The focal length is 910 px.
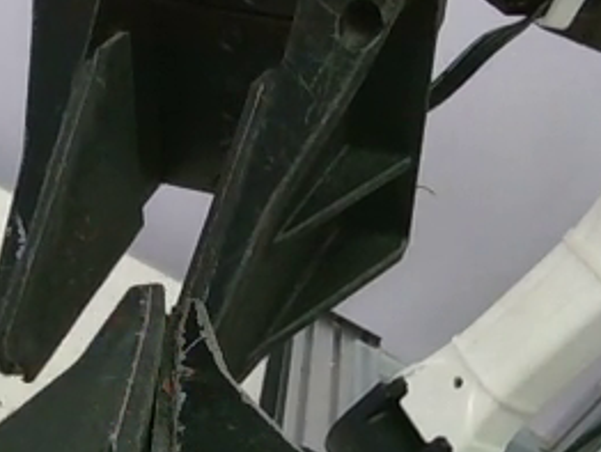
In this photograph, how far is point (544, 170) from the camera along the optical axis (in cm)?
81.2

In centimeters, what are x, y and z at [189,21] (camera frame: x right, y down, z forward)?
(-2.5, -4.5, 19.6)

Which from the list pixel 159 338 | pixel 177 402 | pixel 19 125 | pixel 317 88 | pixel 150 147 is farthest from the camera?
pixel 19 125

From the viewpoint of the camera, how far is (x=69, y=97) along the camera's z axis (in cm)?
17.8

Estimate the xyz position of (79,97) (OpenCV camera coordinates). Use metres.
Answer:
(-0.045, -0.026, 0.177)

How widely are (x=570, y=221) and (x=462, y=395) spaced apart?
340 mm

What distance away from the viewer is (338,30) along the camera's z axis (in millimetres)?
169

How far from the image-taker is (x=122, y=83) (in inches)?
7.43

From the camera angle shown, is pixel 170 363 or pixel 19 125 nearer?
pixel 170 363

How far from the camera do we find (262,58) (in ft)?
0.645

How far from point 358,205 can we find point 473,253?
2.193ft

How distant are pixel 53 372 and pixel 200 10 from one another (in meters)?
0.507

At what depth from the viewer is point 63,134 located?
0.176 m

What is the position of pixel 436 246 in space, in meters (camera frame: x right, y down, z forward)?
(0.123, 0.019, 0.852)

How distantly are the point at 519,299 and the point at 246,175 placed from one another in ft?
1.309

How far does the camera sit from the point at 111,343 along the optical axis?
0.378 feet

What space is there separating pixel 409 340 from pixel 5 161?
1.398 feet

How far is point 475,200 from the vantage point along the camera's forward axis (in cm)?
82.8

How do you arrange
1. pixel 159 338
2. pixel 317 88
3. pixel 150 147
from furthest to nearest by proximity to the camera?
pixel 150 147, pixel 317 88, pixel 159 338

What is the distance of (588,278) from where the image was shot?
53.0 cm

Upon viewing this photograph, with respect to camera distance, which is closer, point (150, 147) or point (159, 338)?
point (159, 338)

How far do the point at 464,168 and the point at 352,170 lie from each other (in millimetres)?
635

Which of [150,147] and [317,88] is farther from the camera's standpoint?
[150,147]
